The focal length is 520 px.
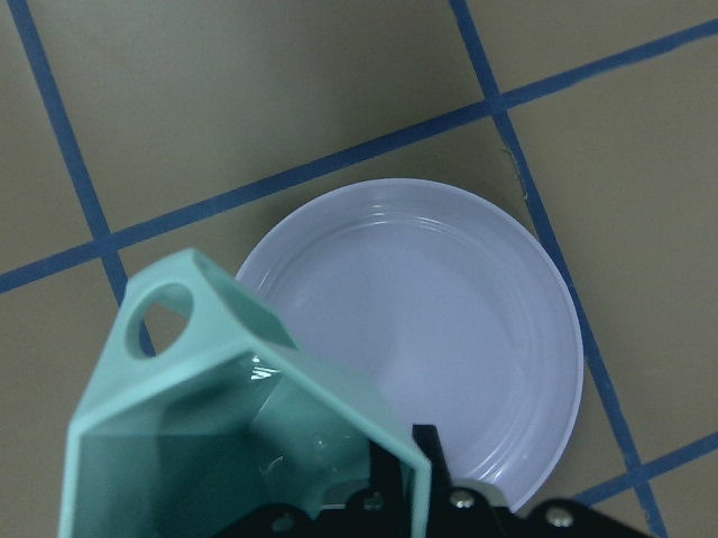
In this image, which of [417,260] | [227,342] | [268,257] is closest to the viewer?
[227,342]

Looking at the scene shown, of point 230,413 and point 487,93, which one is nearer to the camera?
point 230,413

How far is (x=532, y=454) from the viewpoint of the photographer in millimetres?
291

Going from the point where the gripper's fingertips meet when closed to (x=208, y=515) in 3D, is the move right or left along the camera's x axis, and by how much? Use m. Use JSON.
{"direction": "left", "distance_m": 0.062}

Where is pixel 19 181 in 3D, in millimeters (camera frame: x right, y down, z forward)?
(-192, -51, 291)

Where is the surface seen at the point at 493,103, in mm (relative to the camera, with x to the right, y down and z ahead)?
(79, -101, 312)

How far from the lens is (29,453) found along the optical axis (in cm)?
29.0

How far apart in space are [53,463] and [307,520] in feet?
0.824

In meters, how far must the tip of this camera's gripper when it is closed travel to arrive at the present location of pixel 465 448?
0.153

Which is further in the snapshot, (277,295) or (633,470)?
(633,470)

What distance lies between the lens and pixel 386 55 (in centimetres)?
30.8

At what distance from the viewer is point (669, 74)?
32.2 cm

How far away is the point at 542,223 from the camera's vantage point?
0.313 metres

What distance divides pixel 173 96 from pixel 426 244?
168 mm

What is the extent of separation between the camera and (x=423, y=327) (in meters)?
0.300

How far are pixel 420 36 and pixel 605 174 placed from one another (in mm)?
139

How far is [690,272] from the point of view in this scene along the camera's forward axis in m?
0.319

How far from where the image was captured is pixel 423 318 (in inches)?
11.81

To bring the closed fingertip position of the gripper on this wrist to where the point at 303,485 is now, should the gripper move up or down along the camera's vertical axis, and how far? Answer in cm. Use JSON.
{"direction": "down", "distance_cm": 2.6}

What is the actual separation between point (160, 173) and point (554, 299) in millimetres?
234

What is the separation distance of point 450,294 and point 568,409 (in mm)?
90

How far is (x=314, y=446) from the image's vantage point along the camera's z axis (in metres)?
0.202

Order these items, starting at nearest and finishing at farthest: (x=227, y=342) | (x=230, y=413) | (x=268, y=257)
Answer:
1. (x=227, y=342)
2. (x=230, y=413)
3. (x=268, y=257)

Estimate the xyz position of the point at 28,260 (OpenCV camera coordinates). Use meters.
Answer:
(-0.187, -0.006, 0.291)

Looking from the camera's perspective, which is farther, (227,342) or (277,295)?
(277,295)

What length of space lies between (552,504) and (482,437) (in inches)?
7.93

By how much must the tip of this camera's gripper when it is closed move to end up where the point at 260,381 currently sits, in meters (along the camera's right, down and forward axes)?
(-0.049, -0.017, 0.030)
